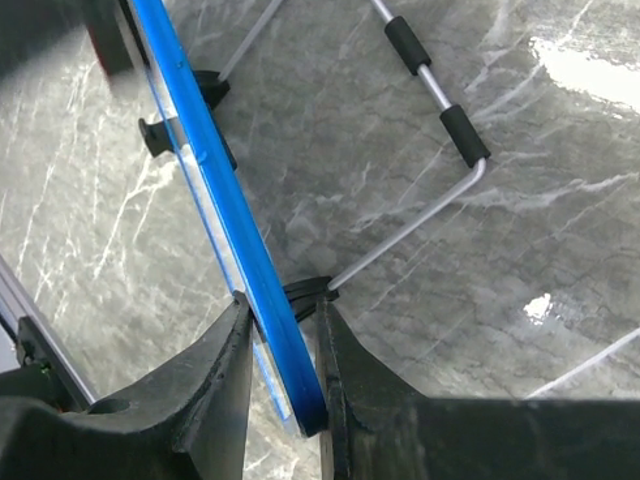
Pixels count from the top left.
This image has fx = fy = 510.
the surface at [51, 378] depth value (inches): 21.1
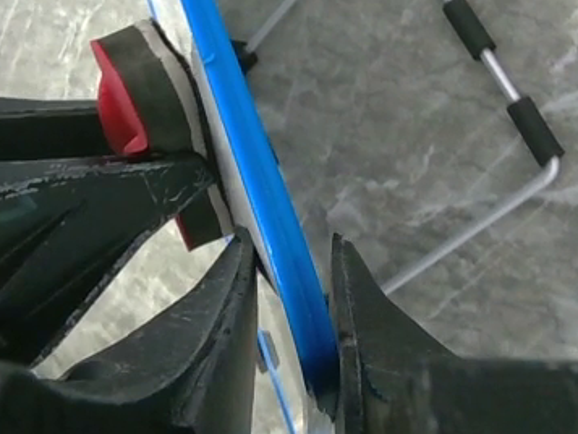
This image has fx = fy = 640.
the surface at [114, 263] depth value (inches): 7.3
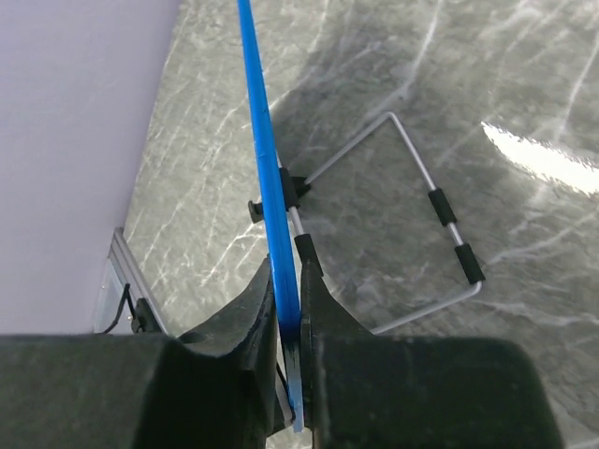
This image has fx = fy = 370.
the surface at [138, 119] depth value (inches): 25.9
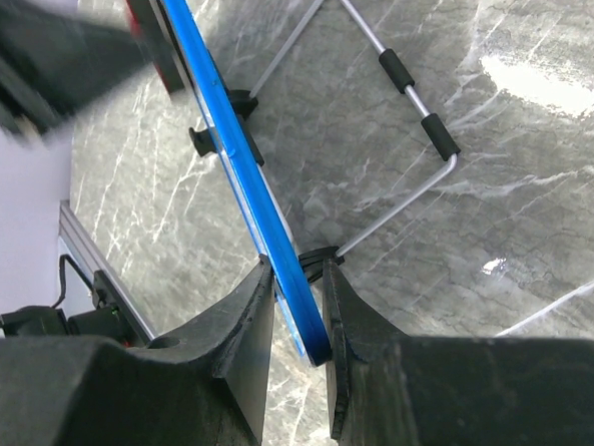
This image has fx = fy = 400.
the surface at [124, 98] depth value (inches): 19.8
